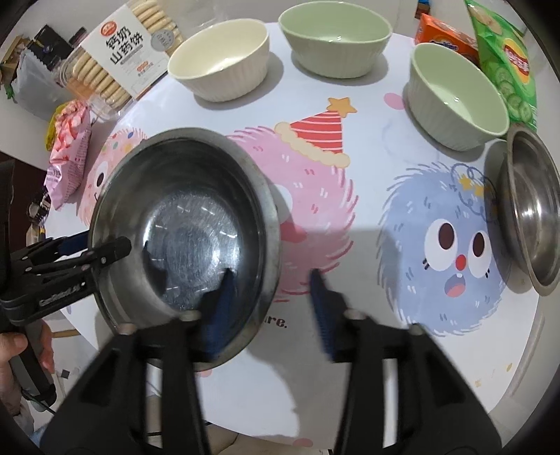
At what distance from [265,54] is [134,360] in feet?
0.796

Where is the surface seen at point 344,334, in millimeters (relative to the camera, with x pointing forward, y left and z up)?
(71, -28, -44)

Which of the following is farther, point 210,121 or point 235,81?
point 210,121

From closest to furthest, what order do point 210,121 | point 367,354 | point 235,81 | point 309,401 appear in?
point 367,354 < point 309,401 < point 235,81 < point 210,121

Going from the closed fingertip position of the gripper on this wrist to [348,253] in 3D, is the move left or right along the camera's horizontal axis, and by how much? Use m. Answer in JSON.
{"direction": "right", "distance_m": 0.059}

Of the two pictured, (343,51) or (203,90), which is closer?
(343,51)

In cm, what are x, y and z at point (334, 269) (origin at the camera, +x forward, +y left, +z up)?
(15.9, -5.0, -3.8)

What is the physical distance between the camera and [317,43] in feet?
0.455

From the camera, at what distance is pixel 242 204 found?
15.5 centimetres

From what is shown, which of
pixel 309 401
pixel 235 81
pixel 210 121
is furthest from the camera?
pixel 210 121

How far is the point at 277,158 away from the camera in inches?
7.30

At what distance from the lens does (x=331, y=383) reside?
0.459 ft

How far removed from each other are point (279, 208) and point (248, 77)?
13.1 cm

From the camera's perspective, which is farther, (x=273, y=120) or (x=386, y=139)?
(x=273, y=120)

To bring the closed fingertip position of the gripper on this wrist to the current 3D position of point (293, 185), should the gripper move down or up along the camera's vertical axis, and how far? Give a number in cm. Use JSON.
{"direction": "up", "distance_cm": 6.5}

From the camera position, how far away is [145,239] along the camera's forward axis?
0.624 ft

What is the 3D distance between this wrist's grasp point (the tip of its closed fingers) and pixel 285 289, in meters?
0.041

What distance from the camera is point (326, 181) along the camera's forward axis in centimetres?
17.3

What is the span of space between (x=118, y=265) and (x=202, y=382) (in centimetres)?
14.2

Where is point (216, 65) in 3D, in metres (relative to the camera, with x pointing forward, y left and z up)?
(0.225, 0.072, 0.205)

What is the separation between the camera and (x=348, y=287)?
15.4 centimetres

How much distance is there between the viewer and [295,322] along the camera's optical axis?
6.19 inches

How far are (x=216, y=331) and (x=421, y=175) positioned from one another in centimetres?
19.5

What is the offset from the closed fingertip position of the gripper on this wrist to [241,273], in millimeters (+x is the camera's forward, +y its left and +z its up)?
(36, 24, -5)

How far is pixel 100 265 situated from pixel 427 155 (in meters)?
0.300

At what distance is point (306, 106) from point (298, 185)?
86 millimetres

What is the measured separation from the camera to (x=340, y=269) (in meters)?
0.158
